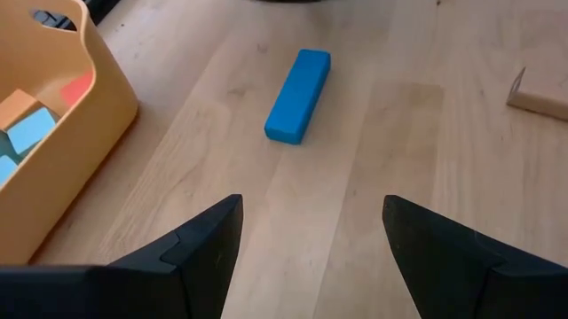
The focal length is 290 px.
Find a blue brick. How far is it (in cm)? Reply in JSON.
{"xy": [298, 83], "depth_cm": 20.3}
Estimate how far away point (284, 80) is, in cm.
22.7
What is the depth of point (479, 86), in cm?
19.5
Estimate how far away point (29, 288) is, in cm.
3.5
